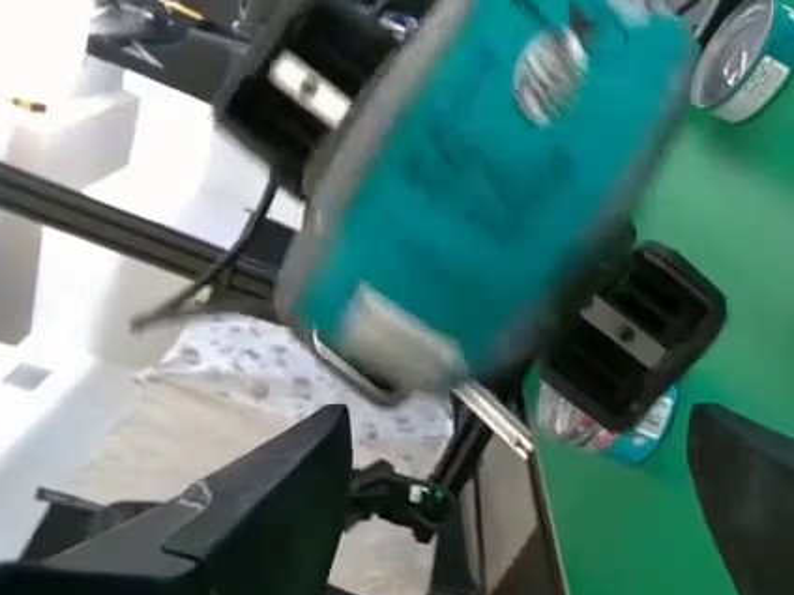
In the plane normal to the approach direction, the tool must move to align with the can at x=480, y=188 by 10 mm left and 45 mm up.
